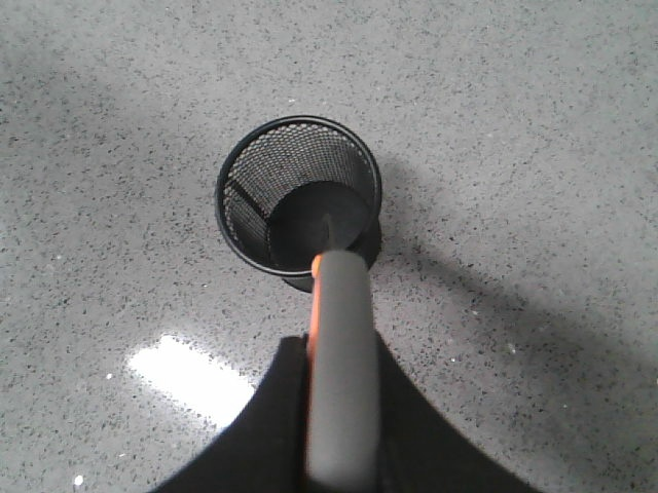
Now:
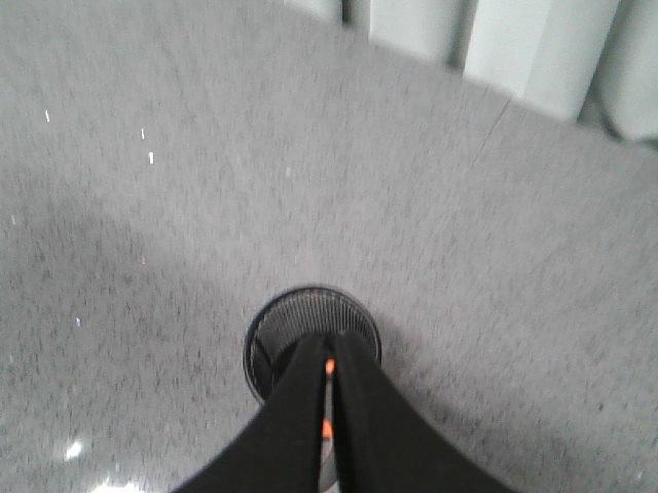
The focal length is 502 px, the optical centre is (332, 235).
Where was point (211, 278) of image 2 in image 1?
[194, 128]
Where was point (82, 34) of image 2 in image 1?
out of view
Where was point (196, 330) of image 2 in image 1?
[183, 187]
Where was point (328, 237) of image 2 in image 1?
[328, 69]
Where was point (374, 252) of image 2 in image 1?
[384, 81]
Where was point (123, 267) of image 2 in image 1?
[95, 122]
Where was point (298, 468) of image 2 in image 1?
on the gripper
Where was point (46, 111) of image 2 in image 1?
out of view
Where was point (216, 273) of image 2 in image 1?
[199, 122]
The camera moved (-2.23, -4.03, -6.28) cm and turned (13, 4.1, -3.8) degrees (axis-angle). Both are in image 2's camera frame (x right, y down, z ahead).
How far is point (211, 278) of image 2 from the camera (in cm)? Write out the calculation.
Match in image 1: (194, 128)
Lens distortion: small
Without the rotation = (194, 128) rotated by (-13, -4.1, 3.8) degrees = (162, 232)
Shift in x = 162 - 211 = -49 px
Pixels from centre = 162 - 332 = -170 px
Depth = (focal length × move right - pixels from centre × move ahead) / shift = (502 × (-2.23) - (-170) × (-6.28)) / (-49) = (-1119.46 - 1067.6) / (-49) = -2187.06 / (-49) = 44.6 cm
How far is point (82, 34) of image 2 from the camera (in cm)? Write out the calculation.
Match in image 1: out of view, so can't triangulate
Depth by eye ≈ 60.2 cm
